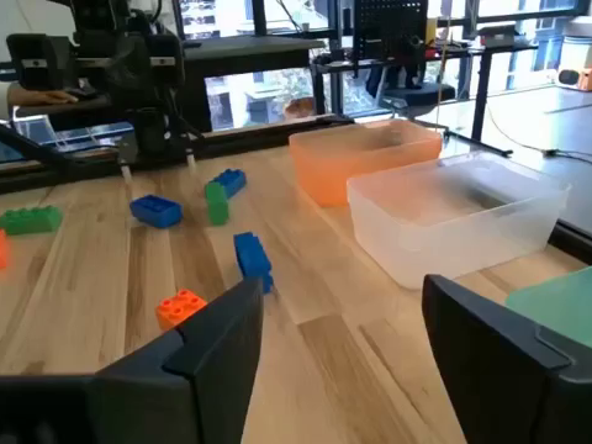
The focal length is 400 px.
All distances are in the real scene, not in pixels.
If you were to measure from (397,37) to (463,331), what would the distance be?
2651 mm

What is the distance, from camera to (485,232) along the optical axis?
33.9 centimetres

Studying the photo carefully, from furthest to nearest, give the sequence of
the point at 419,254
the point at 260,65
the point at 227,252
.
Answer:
the point at 260,65 > the point at 227,252 > the point at 419,254

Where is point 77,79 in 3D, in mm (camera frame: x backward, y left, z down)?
(-496, 268, -174)

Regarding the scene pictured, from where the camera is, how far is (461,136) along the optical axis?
11.218 ft

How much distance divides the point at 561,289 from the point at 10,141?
0.708 metres

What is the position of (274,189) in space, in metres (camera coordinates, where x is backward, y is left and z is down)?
(-0.571, 0.030, -0.046)

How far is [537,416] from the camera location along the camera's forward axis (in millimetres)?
59

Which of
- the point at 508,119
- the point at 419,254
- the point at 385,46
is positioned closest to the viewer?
the point at 419,254

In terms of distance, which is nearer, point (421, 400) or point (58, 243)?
point (421, 400)

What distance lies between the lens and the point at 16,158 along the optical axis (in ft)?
2.367

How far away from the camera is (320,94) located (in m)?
2.382

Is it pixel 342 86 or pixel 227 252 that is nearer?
pixel 227 252

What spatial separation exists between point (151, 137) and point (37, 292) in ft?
1.142

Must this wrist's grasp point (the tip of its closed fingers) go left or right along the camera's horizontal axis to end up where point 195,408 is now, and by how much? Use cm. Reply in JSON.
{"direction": "left", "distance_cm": 3.0}

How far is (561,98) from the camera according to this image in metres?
4.394

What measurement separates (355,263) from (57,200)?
46.5cm

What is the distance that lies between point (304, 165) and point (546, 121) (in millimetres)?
4090

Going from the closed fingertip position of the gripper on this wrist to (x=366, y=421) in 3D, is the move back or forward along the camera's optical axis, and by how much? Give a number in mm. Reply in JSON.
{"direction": "forward", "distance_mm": 135}

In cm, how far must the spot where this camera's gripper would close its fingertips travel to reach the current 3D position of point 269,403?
18.4

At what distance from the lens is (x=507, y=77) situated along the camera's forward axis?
4.603 metres

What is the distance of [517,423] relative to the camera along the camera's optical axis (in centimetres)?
6.4

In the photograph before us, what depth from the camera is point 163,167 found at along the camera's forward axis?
691 millimetres

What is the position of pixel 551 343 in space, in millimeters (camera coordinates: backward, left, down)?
(-65, -43, 20)

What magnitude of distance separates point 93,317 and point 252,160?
0.397 meters

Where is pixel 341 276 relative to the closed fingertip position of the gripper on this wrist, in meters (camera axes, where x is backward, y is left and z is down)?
(-0.267, -0.028, 0.033)

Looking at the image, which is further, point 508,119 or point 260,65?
point 508,119
